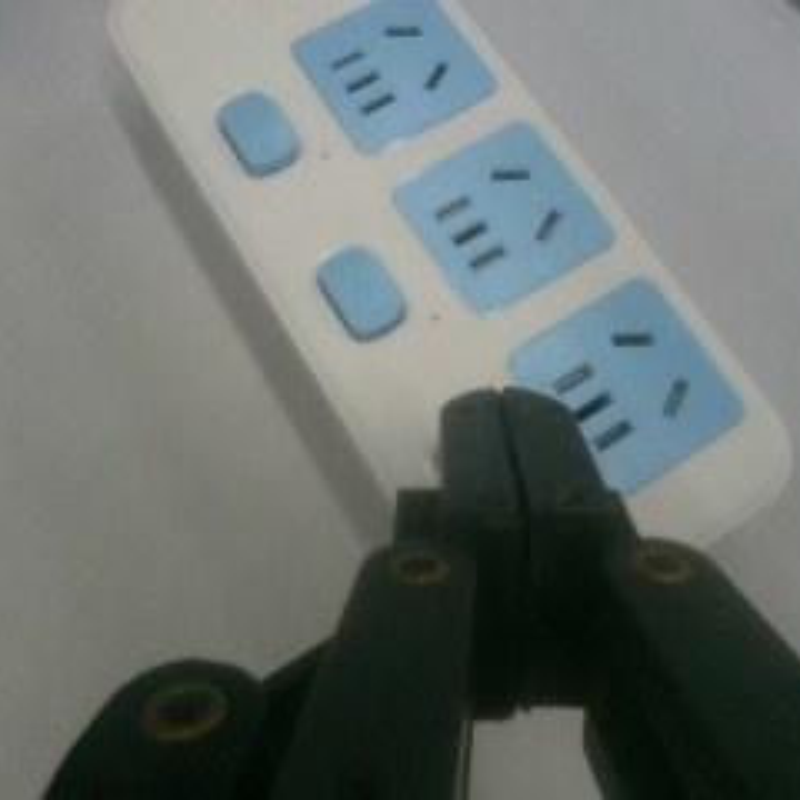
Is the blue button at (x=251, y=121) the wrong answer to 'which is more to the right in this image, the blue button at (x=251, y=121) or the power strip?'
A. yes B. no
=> A. yes
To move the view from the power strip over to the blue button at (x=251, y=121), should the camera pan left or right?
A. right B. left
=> B. left
